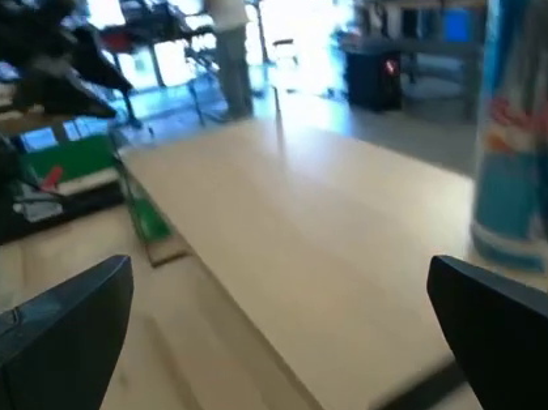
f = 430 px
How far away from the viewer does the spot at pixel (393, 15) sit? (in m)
3.59 meters
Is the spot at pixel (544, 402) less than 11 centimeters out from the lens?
yes
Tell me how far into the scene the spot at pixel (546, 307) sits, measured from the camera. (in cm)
8 centimeters
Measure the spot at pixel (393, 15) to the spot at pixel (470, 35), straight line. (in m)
0.67 meters
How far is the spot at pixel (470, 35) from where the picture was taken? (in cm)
323 centimeters
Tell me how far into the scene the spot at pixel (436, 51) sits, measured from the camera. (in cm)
333 centimeters
